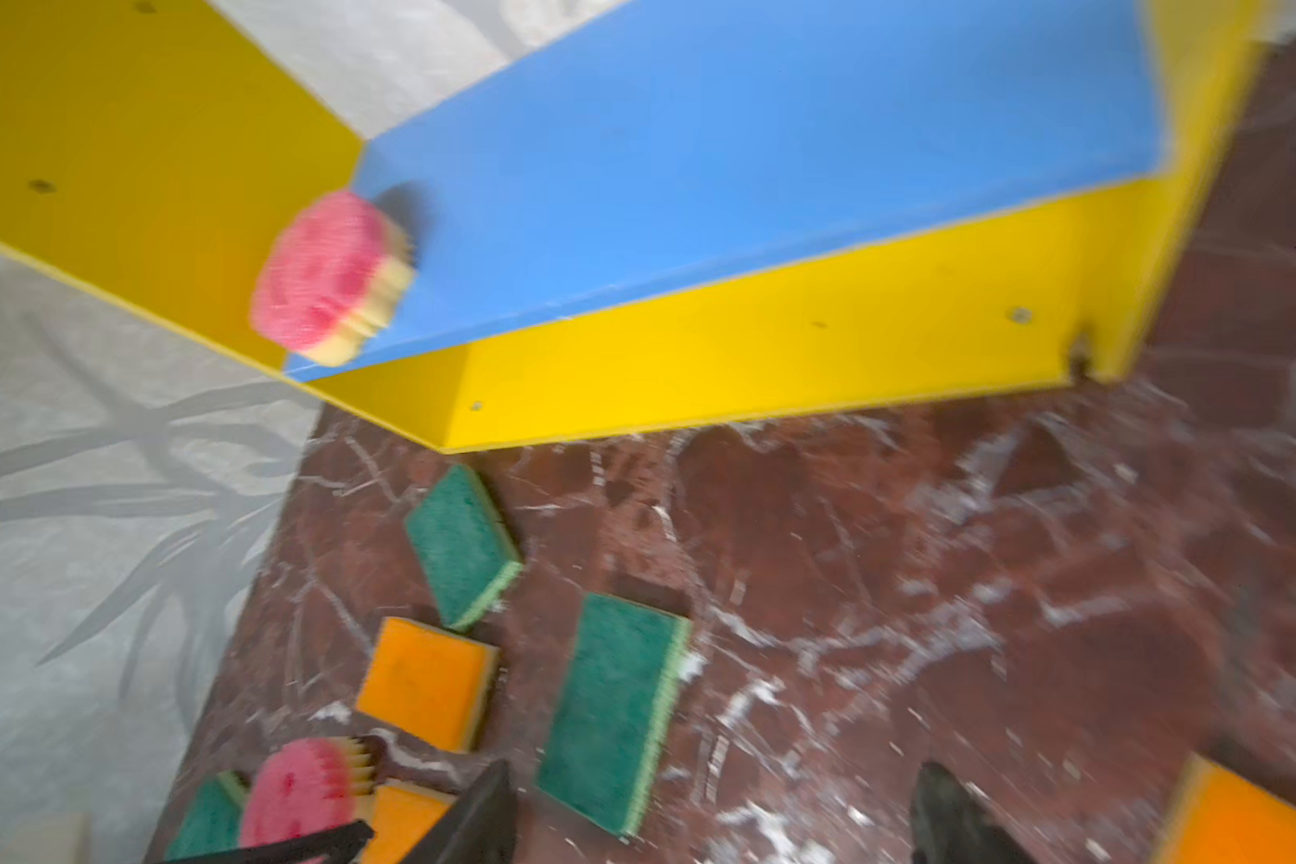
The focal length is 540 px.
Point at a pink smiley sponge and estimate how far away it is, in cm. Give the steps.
Pixel: (338, 272)
Endpoints: (295, 351), (373, 205)
Apparent size = √((373 - 295)² + (351 - 205)²) = 166 px
Physical size ≈ 9.4 cm
Depth = focal length × physical size / apparent size = 540 × 9.4 / 166 = 30.6 cm
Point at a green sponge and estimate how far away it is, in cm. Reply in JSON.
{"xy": [597, 768], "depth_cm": 31.5}
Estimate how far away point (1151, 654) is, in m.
0.237
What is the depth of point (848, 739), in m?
0.279
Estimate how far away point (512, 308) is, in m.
0.275
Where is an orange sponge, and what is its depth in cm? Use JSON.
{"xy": [433, 669], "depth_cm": 40.0}
